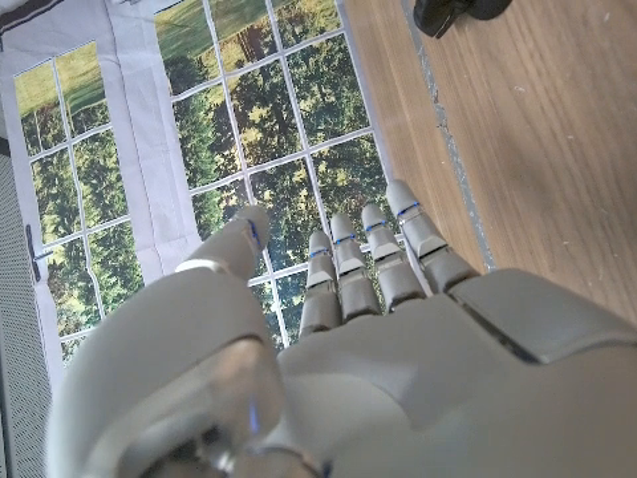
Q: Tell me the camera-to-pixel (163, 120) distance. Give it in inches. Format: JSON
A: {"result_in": 25.2}
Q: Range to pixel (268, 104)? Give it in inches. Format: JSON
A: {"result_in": 23.6}
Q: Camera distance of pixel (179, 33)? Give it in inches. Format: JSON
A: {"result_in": 25.7}
